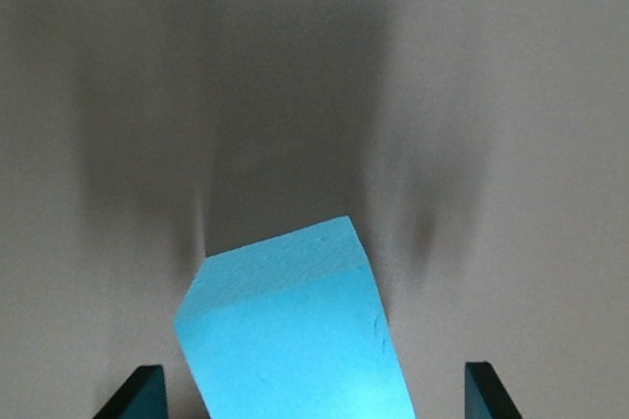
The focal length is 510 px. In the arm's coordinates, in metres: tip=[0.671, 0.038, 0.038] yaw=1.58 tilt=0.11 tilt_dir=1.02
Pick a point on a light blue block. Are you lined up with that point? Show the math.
Light blue block: pixel (297, 364)
Spot straight below the gripper: (316, 370)
Error right in the image ≈ -0.006 m
Error up in the image ≈ 0.010 m
Image right, in the arm's axes = (cos(yaw), sin(yaw)) = (cos(1.58), sin(1.58)) = (-0.009, 1.000)
Image up, in the arm's axes = (-sin(yaw), cos(yaw)) = (-1.000, -0.009)
Move = error right · image right + error up · image up = -0.006 · (-0.009, 1.000) + 0.010 · (-1.000, -0.009) = (-0.010, -0.006) m
New position = tip + move = (0.671, 0.038) + (-0.010, -0.006) = (0.661, 0.032) m
Distance to move = √((-0.010)² + (-0.006)²) = 0.012 m
Lined up (within 0.02 m)? 0.012 < 0.02, so yes
